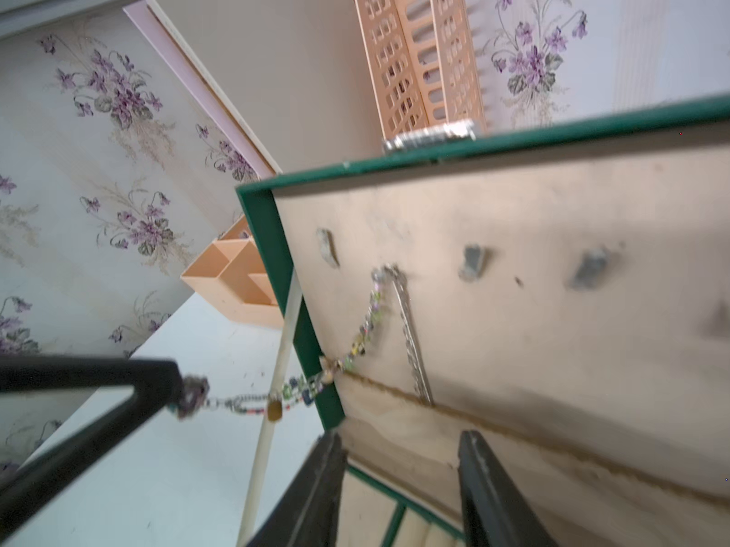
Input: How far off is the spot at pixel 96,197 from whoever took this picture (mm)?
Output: 529 millimeters
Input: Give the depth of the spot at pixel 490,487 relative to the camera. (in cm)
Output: 6.8 centimeters
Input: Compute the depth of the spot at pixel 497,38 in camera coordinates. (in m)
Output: 0.391 meters
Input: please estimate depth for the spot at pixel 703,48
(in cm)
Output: 28.8 centimeters
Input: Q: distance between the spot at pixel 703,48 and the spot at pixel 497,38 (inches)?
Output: 8.6 inches
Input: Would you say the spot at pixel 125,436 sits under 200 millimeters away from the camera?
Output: yes
